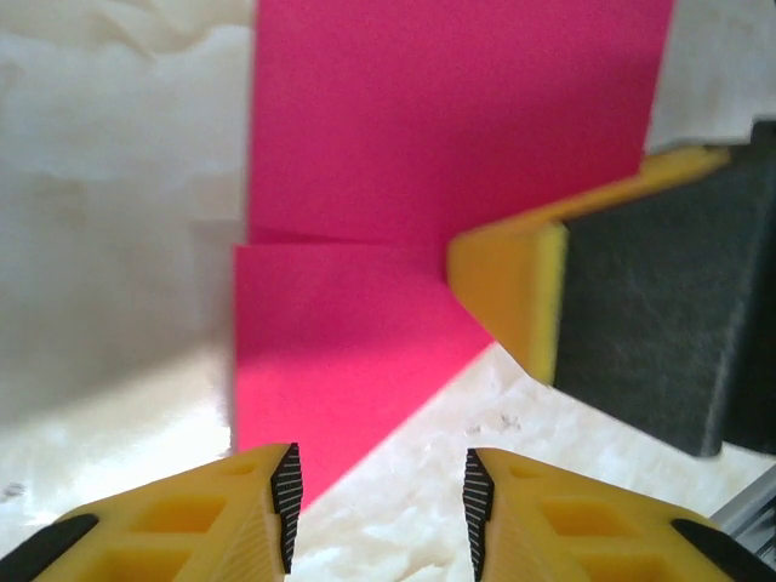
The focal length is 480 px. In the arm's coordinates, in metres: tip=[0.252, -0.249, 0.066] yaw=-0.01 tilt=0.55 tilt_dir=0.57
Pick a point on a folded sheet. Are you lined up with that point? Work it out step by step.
Folded sheet: pixel (364, 315)
Where the gripper would land: (303, 387)
Gap right in the picture ~ 0.018 m
Gap up in the picture ~ 0.019 m
Picture right, in the arm's axes = (cos(yaw), sin(yaw)) = (cos(-0.01), sin(-0.01)) = (1.000, -0.010)
Picture up, in the arm's axes = (-sin(yaw), cos(yaw)) = (0.010, 1.000)
Move = gap right * picture right + gap up * picture up = 0.018 * (1.000, -0.010) + 0.019 * (0.010, 1.000) = (0.018, 0.019) m
Target = tip + move = (0.252, -0.249) + (0.018, 0.019) = (0.270, -0.230) m
Length of the move = sqrt(0.018**2 + 0.019**2) = 0.026 m
Lined up (within 0.02 m)? 0.026 >= 0.02, so no
